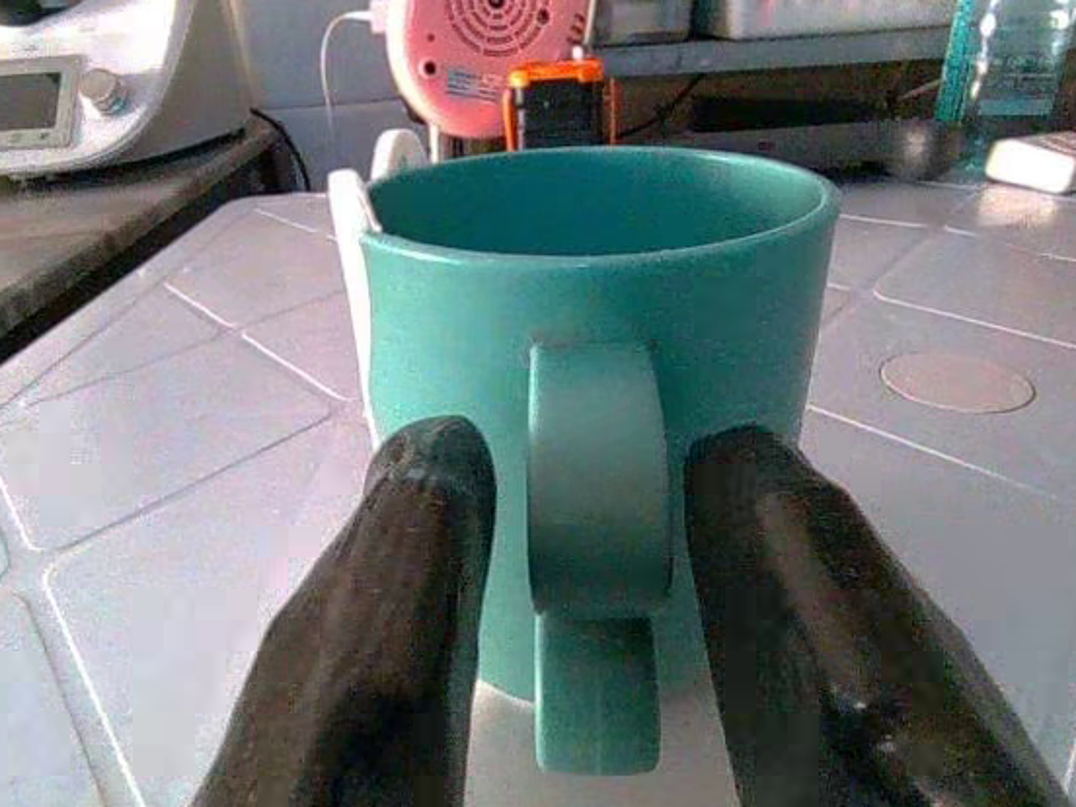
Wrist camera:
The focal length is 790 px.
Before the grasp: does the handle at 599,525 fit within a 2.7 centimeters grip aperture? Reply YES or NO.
YES
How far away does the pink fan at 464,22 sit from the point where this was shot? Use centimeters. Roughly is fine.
51 centimeters
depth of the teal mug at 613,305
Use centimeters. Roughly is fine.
10 centimeters
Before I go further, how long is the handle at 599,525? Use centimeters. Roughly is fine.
5 centimeters
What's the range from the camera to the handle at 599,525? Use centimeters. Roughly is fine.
8 centimeters
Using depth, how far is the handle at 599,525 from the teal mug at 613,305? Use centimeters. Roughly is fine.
3 centimeters
